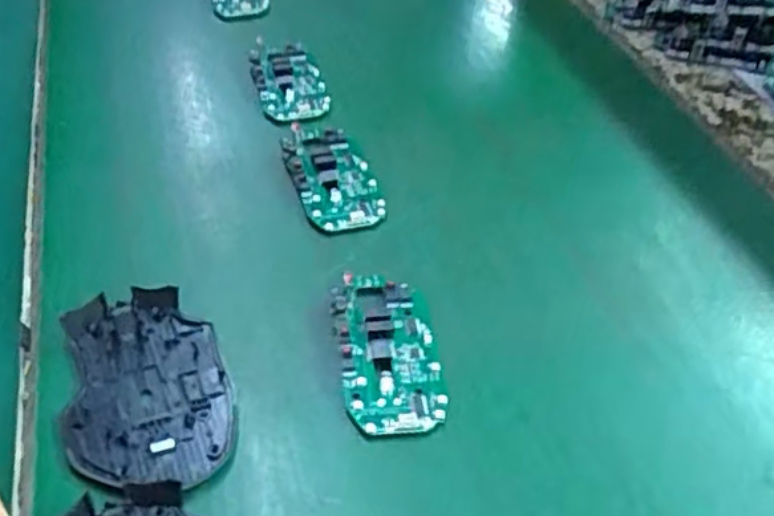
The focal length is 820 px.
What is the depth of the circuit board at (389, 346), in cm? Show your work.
Edge pixels: (379, 276), (401, 437)
Actual span ~ 7.6 cm
Span in pixels = sqrt((401 - 379)**2 + (437 - 276)**2) = 162 px
Depth = focal length * actual span / span in pixels = 820 * 7.6 / 162 = 38.5 cm
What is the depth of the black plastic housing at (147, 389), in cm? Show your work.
Edge pixels: (145, 289), (145, 487)
Actual span ~ 8.9 cm
Span in pixels = 487 - 289 = 198 px
Depth = focal length * actual span / span in pixels = 820 * 8.9 / 198 = 36.9 cm
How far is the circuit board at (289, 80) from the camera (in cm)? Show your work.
Edge pixels: (254, 85), (326, 85)
Actual span ~ 4.8 cm
Span in pixels = 326 - 254 = 72 px
Depth = focal length * actual span / span in pixels = 820 * 4.8 / 72 = 54.7 cm
